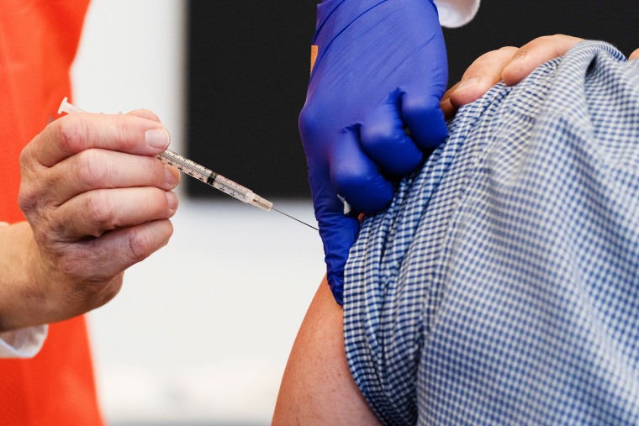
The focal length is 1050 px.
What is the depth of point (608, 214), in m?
0.318
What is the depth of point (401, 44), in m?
0.408
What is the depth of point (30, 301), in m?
0.484
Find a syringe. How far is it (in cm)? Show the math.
Pixel: (202, 173)
Opposite edges: (60, 105), (315, 228)
Span in the image = √((315 - 60)² + (228 - 105)²) = 283 px
Physical span ≈ 12.3 cm
Distance from the camera = focal length · physical span / span in the image = 1050 · 12.3 / 283 = 45.6 cm
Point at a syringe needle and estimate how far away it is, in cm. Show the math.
Pixel: (294, 218)
Opposite edges: (271, 207), (318, 229)
Span in the image = √((318 - 271)² + (229 - 207)²) = 52 px
Physical span ≈ 2.2 cm
Distance from the camera = focal length · physical span / span in the image = 1050 · 2.2 / 52 = 44.4 cm
